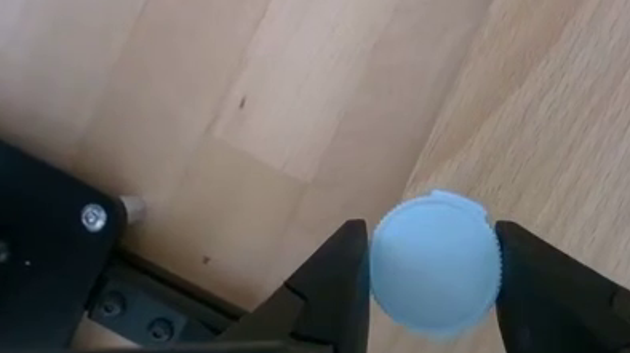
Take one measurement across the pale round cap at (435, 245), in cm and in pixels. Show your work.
True span ≈ 2.9 cm
Endpoints: (435, 190), (435, 337)
Span in pixels = 337 − 190 = 147 px
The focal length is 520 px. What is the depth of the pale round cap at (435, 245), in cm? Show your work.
Distance = focal length × true span / span in pixels = 520 × 2.9 / 147 = 10.3 cm
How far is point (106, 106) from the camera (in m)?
0.213
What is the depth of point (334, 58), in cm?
20.9
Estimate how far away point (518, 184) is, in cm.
16.2
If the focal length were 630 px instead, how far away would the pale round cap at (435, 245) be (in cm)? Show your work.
Distance = focal length × true span / span in pixels = 630 × 2.9 / 147 = 12.4 cm
